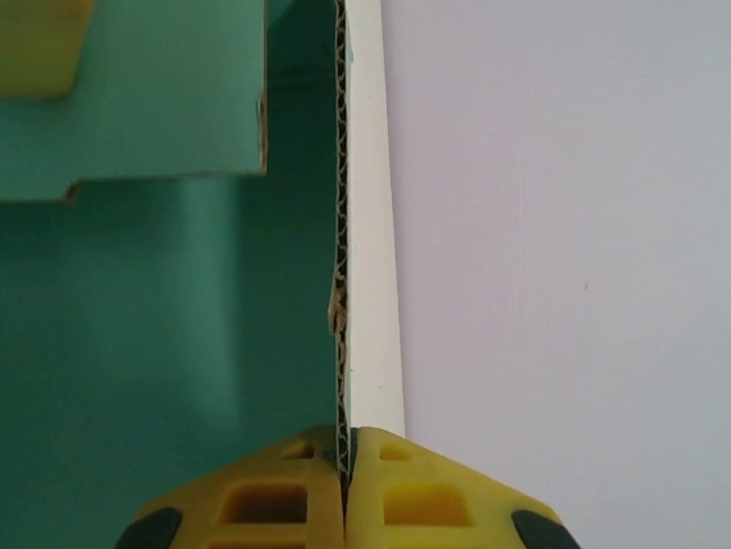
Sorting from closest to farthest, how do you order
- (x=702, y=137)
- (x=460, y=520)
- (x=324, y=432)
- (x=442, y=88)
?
(x=460, y=520)
(x=324, y=432)
(x=702, y=137)
(x=442, y=88)

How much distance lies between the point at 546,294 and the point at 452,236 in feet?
0.328

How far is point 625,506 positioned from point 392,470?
51.2 centimetres

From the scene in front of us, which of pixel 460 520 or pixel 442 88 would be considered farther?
pixel 442 88

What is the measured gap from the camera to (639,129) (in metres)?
0.420

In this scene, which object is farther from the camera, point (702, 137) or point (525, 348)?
point (525, 348)

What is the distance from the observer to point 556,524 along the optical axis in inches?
2.47

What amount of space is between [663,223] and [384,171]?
0.790 feet

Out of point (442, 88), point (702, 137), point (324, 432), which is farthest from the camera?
point (442, 88)

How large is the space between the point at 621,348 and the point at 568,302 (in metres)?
0.059

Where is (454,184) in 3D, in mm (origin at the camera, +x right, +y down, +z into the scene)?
(83, -84, 485)

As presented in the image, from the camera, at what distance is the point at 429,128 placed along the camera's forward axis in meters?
0.482

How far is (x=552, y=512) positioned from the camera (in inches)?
2.60

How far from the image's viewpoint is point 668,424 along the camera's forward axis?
0.456m

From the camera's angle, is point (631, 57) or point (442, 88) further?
point (442, 88)

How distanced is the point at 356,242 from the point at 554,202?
7.16 inches

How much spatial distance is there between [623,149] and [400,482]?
433 millimetres

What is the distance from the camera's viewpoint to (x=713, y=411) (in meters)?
0.439

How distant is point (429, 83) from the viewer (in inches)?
18.67

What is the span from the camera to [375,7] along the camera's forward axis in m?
0.458

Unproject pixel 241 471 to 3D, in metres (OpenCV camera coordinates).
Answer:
(-0.018, 0.029, 0.074)

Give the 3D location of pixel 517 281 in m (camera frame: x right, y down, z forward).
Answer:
(0.140, 0.006, 0.481)

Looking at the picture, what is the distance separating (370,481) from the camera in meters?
0.072
